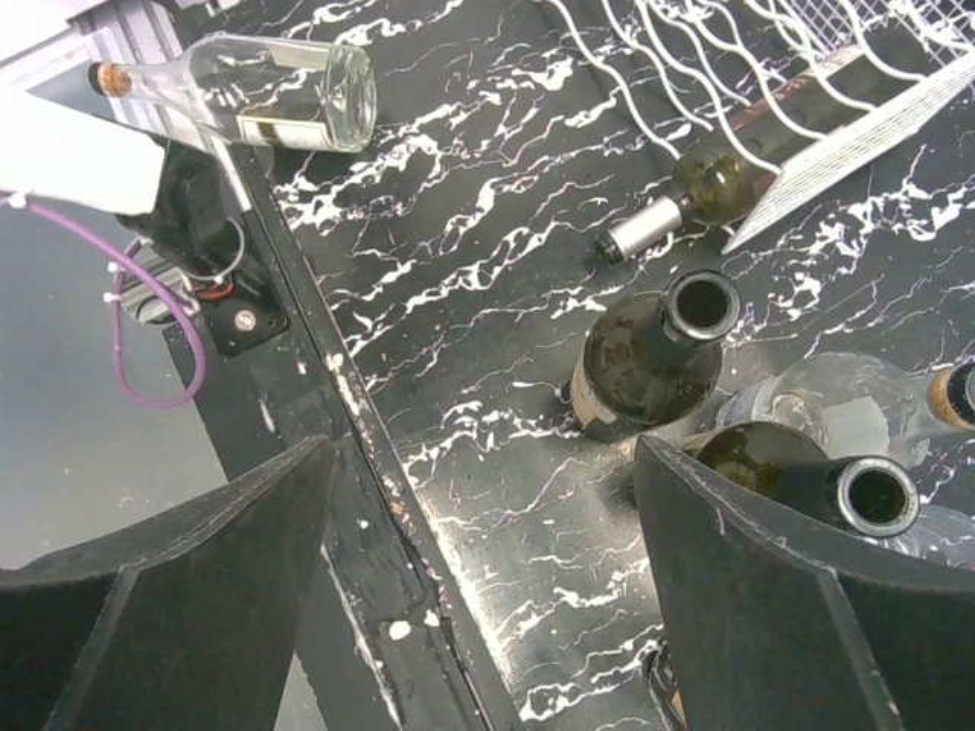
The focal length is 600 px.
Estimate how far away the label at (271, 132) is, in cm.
54.4
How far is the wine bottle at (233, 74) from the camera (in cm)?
50.4
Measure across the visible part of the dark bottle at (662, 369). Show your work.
Actual size ≈ 6.9 cm
Opposite edges: (634, 296), (681, 416)
Apparent size = √((681 - 634)² + (416 - 296)²) = 129 px
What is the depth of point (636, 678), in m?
0.470
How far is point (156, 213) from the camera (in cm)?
42.3
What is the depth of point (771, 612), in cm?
7.8
